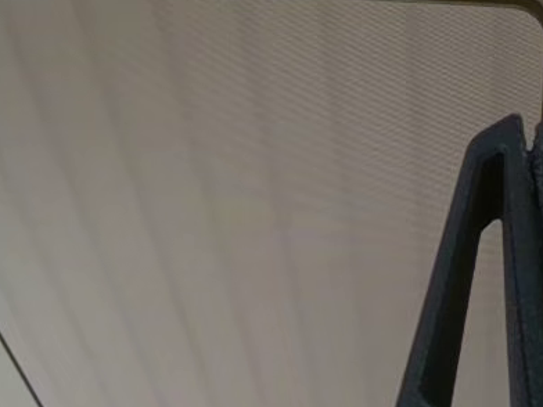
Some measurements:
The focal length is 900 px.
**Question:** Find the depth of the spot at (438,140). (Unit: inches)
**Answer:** ~19.7 in

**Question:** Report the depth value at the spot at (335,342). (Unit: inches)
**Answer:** ~25.8 in

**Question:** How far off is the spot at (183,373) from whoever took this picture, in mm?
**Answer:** ~734 mm

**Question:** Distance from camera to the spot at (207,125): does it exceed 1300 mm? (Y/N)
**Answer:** N

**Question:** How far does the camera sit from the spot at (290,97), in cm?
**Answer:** ~51.0 cm

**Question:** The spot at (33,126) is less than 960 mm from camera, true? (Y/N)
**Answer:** Y

